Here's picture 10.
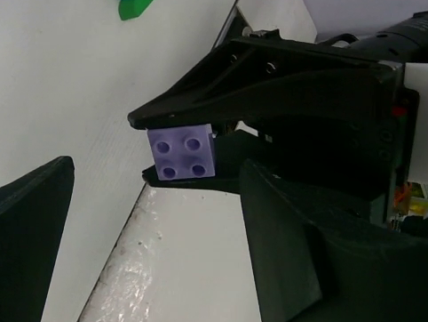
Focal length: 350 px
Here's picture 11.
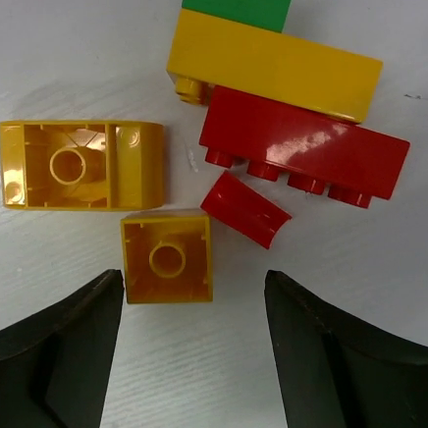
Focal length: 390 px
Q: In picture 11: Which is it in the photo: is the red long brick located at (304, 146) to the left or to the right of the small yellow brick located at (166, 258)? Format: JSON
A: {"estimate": "right"}
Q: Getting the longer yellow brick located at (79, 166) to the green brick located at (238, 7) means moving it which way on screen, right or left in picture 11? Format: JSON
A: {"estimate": "right"}
